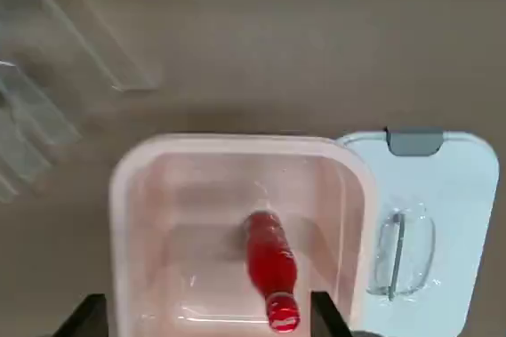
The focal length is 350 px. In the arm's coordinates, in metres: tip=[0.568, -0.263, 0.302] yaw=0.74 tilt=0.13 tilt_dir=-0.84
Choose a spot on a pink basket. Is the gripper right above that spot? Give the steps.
Pink basket: pixel (136, 253)
Going straight down, the gripper lands at: (224, 161)
Gap right in the picture ≈ -0.088 m
Gap up in the picture ≈ -0.070 m
Picture right, in the arm's axes = (cos(yaw), sin(yaw)) = (cos(0.74), sin(0.74)) = (0.738, 0.674)
Picture up, in the arm's axes = (-sin(yaw), cos(yaw)) = (-0.674, 0.738)
Move = gap right * picture right + gap up * picture up = -0.088 * (0.738, 0.674) + (-0.070) * (-0.674, 0.738) = (-0.018, -0.111) m
Target = tip + move = (0.568, -0.263) + (-0.018, -0.111) = (0.550, -0.374) m
Length of the move = sqrt((-0.018)^2 + (-0.111)^2) = 0.112 m
Lined up (within 0.02 m)? 0.112 >= 0.02, so no
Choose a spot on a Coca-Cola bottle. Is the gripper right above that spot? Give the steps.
Coca-Cola bottle: pixel (271, 257)
Going straight down, the gripper lands at: (224, 161)
Gap right in the picture ≈ 0.048 m
Gap up in the picture ≈ -0.079 m
Picture right, in the arm's axes = (cos(yaw), sin(yaw)) = (cos(0.74), sin(0.74)) = (0.738, 0.674)
Picture up, in the arm's axes = (-sin(yaw), cos(yaw)) = (-0.674, 0.738)
Move = gap right * picture right + gap up * picture up = 0.048 * (0.738, 0.674) + (-0.079) * (-0.674, 0.738) = (0.089, -0.026) m
Target = tip + move = (0.568, -0.263) + (0.089, -0.026) = (0.657, -0.289) m
Length of the move = sqrt(0.089^2 + (-0.026)^2) = 0.093 m
Lined up (within 0.02 m)? 0.093 >= 0.02, so no
